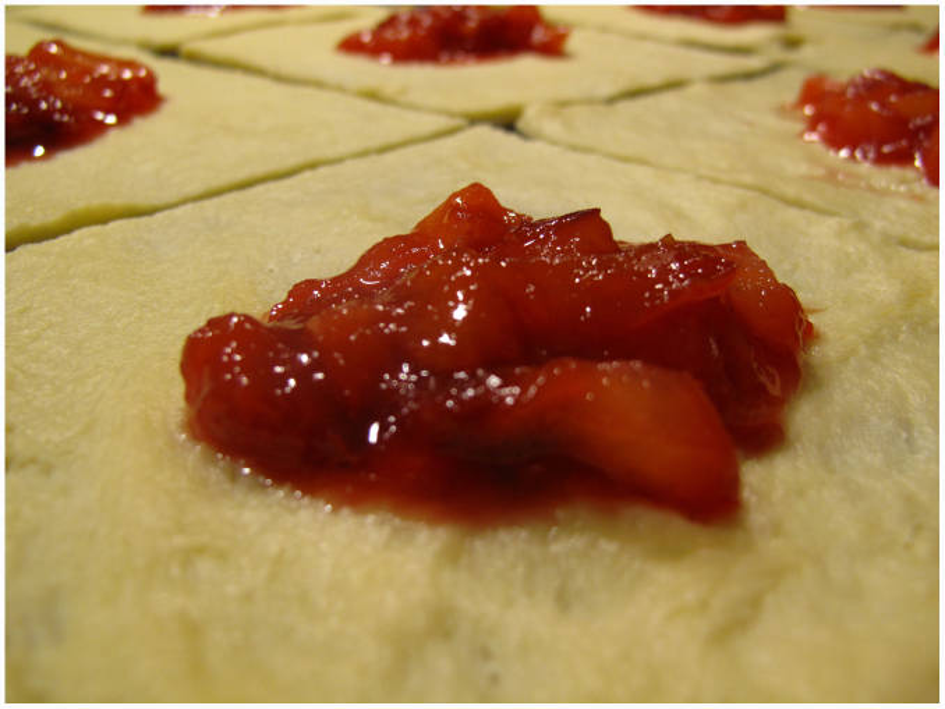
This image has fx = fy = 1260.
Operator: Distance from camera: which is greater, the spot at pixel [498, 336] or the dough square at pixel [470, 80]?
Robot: The dough square at pixel [470, 80]
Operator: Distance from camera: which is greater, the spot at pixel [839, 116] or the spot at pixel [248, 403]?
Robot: The spot at pixel [839, 116]
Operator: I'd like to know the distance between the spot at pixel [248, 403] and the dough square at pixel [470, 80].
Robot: ~0.115 m
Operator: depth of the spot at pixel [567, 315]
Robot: ~0.123 m
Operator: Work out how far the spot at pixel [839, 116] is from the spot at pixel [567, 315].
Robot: ~0.090 m
